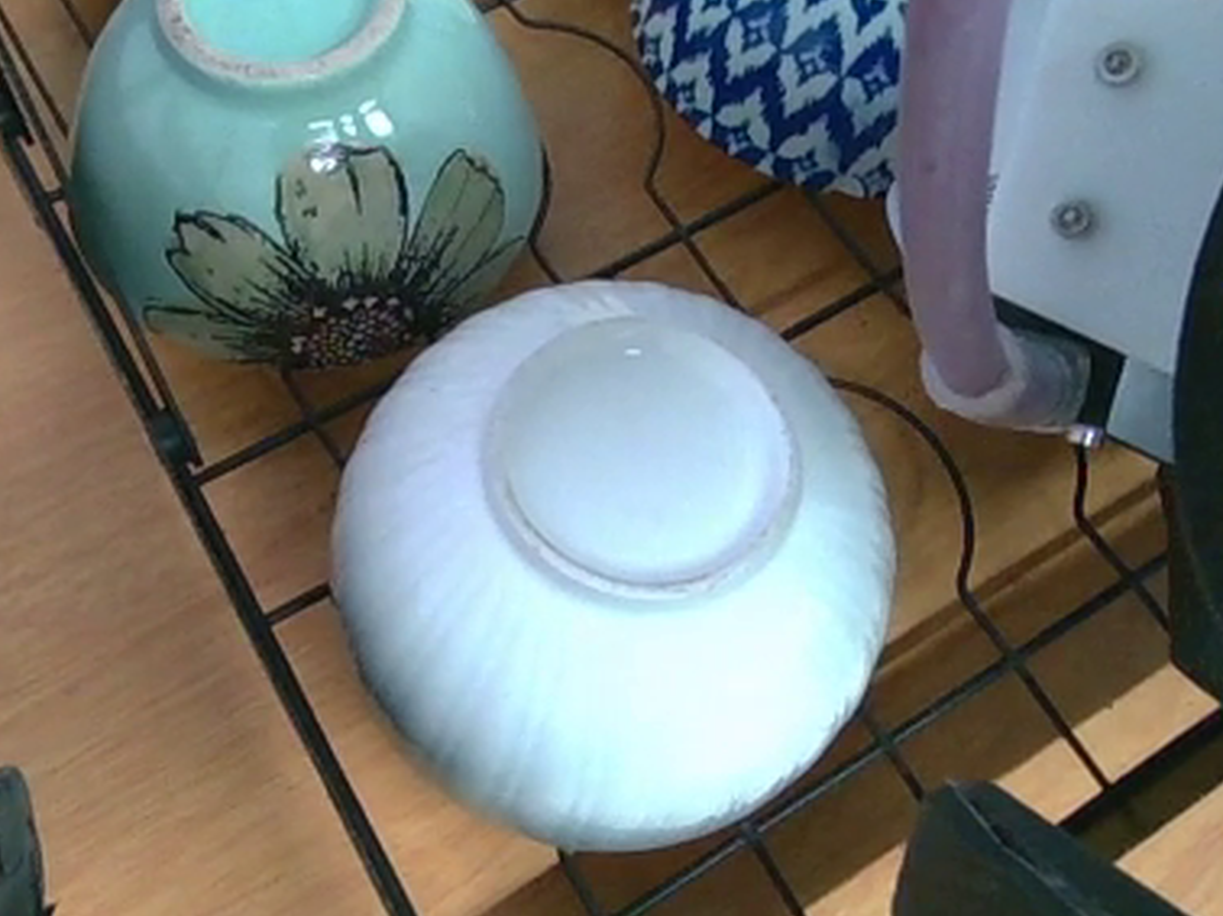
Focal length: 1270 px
Which way in the image, up or down, should the robot move the dish rack seen at (1027,678) to put it at the plain white bowl seen at (616,538)?
up

So in this shot, is the dish rack seen at (1027,678) right or left of the plain white bowl seen at (616,538)?
right

Is the plain white bowl seen at (616,538) too wide for fingers limited to a 60 millimeters opening? Yes or no?
yes

